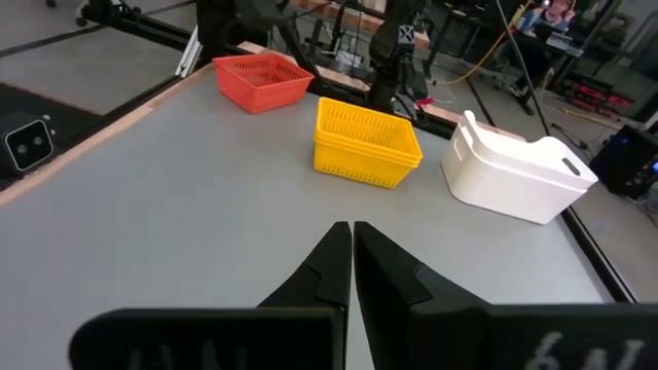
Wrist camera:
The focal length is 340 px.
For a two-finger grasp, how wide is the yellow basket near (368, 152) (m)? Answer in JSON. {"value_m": 0.145}
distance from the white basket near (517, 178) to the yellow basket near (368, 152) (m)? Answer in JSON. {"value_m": 0.230}
